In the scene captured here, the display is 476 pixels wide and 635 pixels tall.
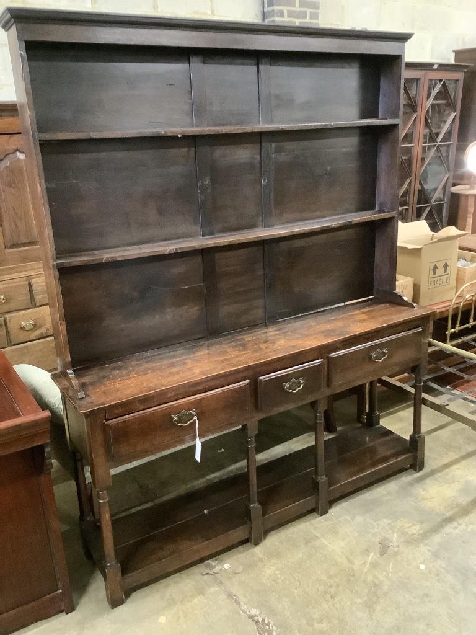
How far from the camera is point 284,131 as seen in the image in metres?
2.26

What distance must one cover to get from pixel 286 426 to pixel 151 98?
191cm

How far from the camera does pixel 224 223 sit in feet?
7.31

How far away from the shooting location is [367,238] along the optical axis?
8.60 feet

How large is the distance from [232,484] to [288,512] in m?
0.30

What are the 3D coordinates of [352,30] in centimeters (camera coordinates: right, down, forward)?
(45, -112, 216)

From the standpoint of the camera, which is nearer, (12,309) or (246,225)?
(246,225)

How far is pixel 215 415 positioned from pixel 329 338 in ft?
1.86

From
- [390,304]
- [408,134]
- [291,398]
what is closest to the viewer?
[291,398]

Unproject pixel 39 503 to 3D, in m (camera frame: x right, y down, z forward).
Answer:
(-0.66, 0.62, 1.84)

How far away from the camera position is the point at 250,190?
2.25 metres

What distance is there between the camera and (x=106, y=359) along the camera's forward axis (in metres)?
2.08

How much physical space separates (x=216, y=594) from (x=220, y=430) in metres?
0.59

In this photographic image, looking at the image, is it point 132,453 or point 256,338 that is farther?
point 256,338

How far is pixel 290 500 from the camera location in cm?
234

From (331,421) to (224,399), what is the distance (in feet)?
3.94

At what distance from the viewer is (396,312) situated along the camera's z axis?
2471mm

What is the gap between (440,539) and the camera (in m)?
2.23

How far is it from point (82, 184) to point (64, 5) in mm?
1675

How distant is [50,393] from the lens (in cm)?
230

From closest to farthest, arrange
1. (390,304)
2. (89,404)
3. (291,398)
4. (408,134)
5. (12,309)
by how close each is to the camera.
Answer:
(89,404) < (291,398) < (390,304) < (12,309) < (408,134)

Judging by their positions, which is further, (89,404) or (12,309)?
(12,309)

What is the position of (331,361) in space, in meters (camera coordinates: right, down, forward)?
(0.38, 0.18, 2.22)
